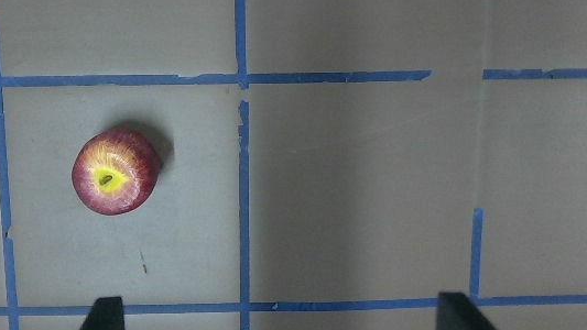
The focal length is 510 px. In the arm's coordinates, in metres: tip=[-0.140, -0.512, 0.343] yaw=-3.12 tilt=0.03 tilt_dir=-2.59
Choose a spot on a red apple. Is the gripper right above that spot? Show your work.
Red apple: pixel (115, 173)
Where the gripper would land: (244, 145)
Offset right in the image ≈ -0.114 m
Offset up in the image ≈ -0.014 m
Image right, in the arm's axes = (cos(yaw), sin(yaw)) = (cos(-3.12), sin(-3.12)) = (-1.000, -0.022)
Image up, in the arm's axes = (-sin(yaw), cos(yaw)) = (0.022, -1.000)
Move = offset right × image right + offset up × image up = -0.114 × (-1.000, -0.022) + (-0.014) × (0.022, -1.000) = (0.114, 0.017) m
Goal = tip + move = (-0.140, -0.512) + (0.114, 0.017) = (-0.026, -0.495) m
Length of the move = √(0.114² + 0.017²) = 0.115 m
Lined up (within 0.02 m)? 0.115 ≥ 0.02, so no
